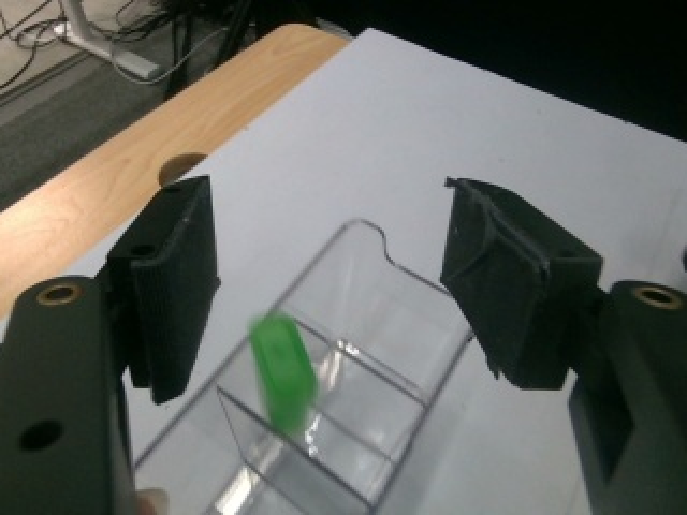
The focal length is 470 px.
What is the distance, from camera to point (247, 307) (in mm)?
274

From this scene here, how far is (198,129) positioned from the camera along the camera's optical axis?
395mm

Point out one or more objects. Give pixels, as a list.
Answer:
- clear divided organizer (351, 355)

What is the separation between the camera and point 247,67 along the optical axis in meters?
0.458

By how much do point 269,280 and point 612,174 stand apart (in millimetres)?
274

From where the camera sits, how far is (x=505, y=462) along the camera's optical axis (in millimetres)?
234

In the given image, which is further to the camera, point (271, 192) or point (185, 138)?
point (185, 138)

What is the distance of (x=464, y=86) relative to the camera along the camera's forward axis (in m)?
0.426

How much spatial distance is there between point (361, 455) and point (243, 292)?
114 mm

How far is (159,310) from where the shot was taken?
7.9 centimetres

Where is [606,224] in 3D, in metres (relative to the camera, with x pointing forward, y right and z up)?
(0.339, 0.181, 0.023)

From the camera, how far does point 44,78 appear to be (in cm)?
139.4

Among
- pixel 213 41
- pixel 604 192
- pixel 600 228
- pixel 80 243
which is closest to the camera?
pixel 80 243

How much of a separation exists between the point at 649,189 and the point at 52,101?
1.536 meters

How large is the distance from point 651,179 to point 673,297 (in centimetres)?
34.5

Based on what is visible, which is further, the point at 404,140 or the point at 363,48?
the point at 363,48

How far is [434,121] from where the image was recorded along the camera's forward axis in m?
0.392

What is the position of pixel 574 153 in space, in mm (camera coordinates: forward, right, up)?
(382, 180, 82)
